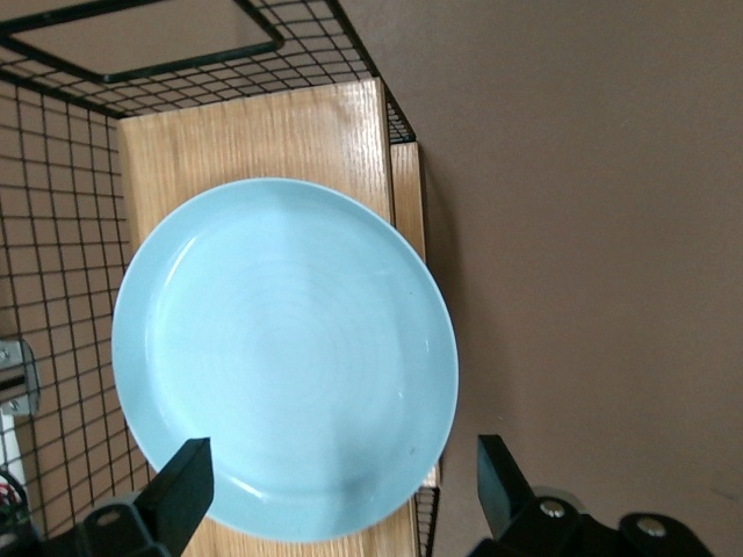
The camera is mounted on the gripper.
- Which way is the pale blue plate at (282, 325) from the fingertips, left or right, and how far in cm? Just the number. Count right as positive.
= -3.5
- In its own camera frame, must the tool tip rise or drop to point straight at the pale blue plate?
= up
- Tell me whether the jaws would still fall short of the pale blue plate once pushed 3.9 cm along their axis. True or false?
= True
